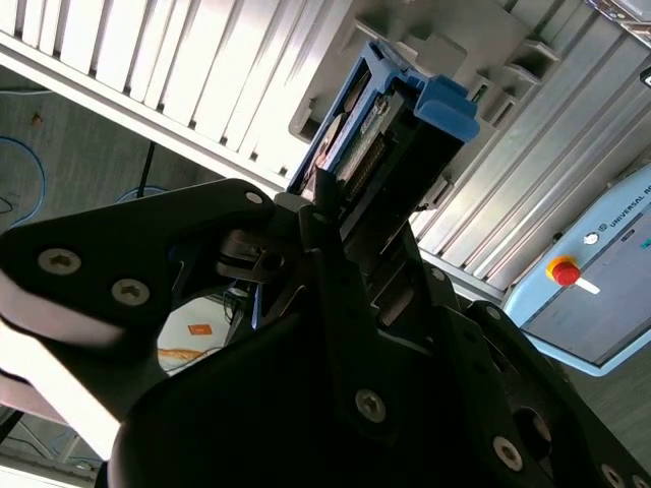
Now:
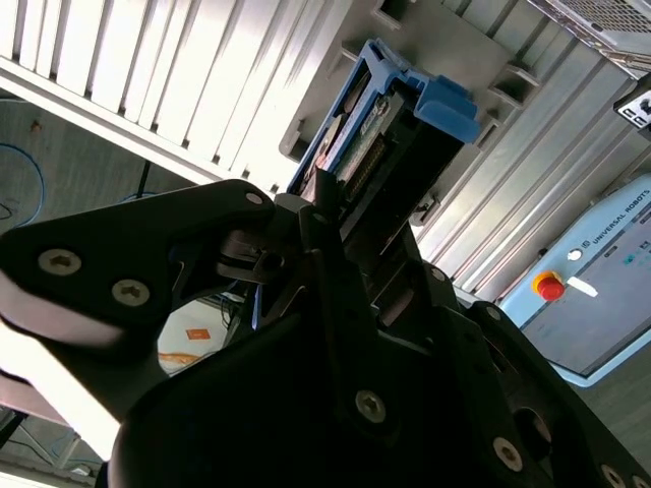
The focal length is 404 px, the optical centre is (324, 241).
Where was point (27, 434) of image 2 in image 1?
[27, 431]
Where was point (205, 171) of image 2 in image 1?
[213, 152]
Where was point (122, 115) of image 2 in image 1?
[127, 94]
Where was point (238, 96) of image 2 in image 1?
[247, 74]
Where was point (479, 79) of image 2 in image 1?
[494, 56]
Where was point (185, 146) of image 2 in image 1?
[192, 127]
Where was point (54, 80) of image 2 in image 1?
[58, 58]
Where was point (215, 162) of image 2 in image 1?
[222, 143]
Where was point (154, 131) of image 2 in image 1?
[160, 111]
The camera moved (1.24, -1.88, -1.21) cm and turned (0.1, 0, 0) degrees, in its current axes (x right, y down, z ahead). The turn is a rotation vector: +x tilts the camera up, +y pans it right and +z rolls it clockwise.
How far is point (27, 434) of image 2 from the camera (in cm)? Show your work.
In image 1: (27, 431)
Lens distortion: small
Without the rotation = (27, 431) rotated by (-0.1, 0, 0) degrees = (27, 432)
Shift in y = 432 - 434 = -2 px, too small to triangulate
Depth by eye: about 206.0 cm
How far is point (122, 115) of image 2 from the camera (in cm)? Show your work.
In image 1: (127, 94)
Lens distortion: small
Without the rotation = (127, 94) rotated by (-0.1, 0, 0) degrees = (127, 95)
Shift in y = 95 - 115 = -20 px
Pixels from centre = 95 - 241 = -146 px
Depth = (focal length * move down - pixels from centre * move ahead) / shift = (404 * (-1.88) - (-146) * (-1.21)) / (-20) = (-759.52 - 176.66) / (-20) = -936.18 / (-20) = 46.8 cm
